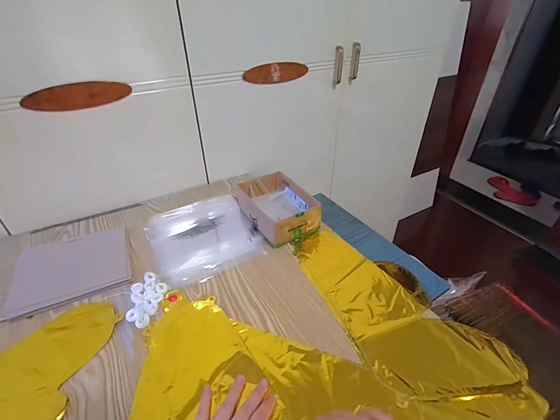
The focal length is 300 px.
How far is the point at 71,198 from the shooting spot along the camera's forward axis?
718 mm

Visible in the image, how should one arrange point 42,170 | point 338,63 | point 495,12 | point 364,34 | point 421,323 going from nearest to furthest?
1. point 421,323
2. point 42,170
3. point 338,63
4. point 364,34
5. point 495,12

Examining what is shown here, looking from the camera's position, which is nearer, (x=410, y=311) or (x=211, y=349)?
(x=211, y=349)

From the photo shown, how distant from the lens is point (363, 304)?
0.52 meters

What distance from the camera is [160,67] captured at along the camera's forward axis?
683 millimetres

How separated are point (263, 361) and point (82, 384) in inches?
9.99

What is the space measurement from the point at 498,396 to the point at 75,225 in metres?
0.87

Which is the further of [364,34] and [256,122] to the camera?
[364,34]

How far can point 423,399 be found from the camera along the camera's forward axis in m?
0.39

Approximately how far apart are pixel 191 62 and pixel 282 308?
1.949 ft

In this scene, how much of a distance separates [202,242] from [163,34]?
0.47 metres

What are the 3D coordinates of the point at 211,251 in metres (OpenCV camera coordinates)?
(-0.147, 0.088, 0.635)

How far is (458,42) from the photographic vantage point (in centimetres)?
173.3

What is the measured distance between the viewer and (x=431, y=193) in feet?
7.48

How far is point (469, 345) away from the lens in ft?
1.52

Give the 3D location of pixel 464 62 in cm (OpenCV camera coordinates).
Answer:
(134.3, -107.5, 215.7)

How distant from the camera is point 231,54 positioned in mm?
717

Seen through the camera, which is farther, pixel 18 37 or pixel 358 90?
pixel 358 90

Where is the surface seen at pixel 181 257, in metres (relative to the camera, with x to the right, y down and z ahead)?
(-0.203, 0.099, 0.614)

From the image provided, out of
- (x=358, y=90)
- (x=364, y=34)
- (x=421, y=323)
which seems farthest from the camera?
(x=358, y=90)

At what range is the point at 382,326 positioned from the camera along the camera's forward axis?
1.578ft

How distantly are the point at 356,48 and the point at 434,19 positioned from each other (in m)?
0.47

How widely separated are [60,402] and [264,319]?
0.963 ft
